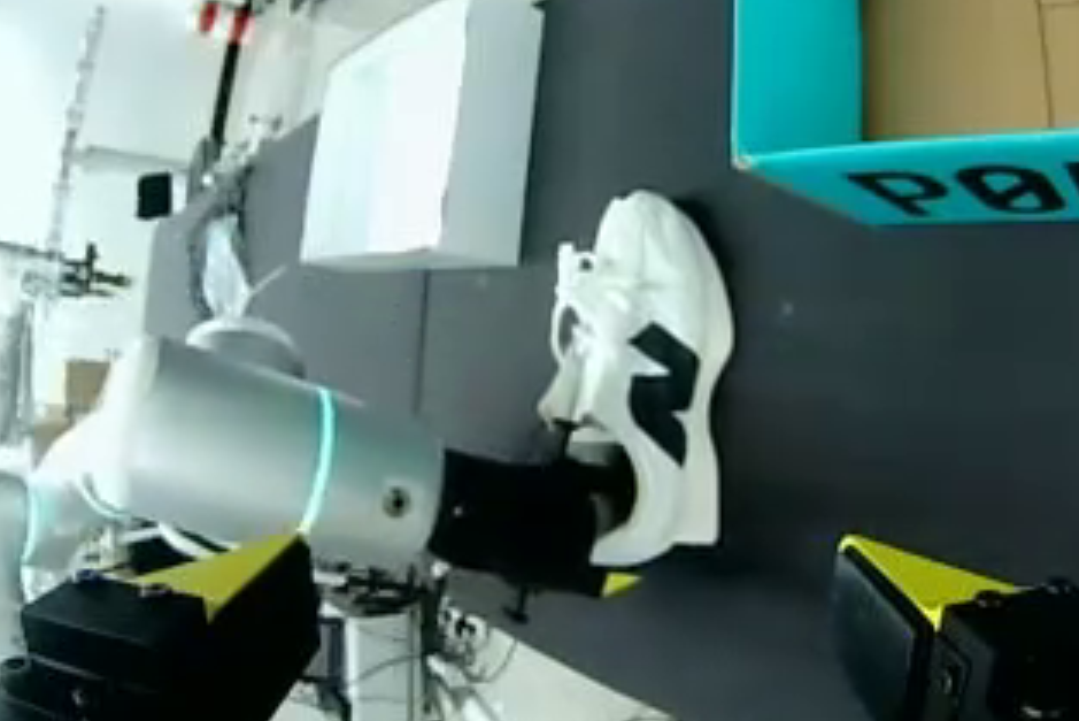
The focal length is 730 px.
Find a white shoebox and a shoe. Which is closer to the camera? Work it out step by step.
White shoebox: pixel (422, 143), depth ≈ 92.6 cm
Shoe: pixel (646, 315), depth ≈ 54.0 cm
Comparison: 54.0 < 92.6
Closer: shoe
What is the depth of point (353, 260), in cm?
91.4
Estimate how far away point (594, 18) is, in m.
0.712
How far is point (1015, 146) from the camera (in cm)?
26.8
